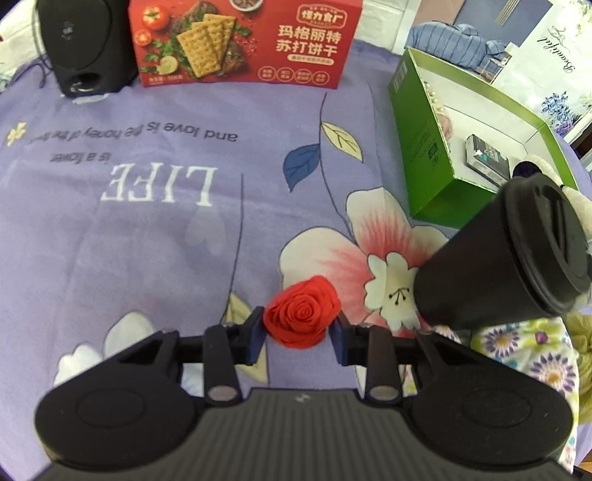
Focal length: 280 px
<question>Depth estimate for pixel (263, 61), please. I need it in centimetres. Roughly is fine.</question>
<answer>24 centimetres</answer>
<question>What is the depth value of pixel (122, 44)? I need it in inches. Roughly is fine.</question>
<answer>7 inches</answer>
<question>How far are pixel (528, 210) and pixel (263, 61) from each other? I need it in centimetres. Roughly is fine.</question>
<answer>27 centimetres</answer>
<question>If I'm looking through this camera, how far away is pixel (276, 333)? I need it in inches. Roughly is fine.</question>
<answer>5 inches</answer>
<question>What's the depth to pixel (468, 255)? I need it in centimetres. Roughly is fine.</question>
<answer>14 centimetres</answer>
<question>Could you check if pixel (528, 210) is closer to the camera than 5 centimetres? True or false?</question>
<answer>false</answer>
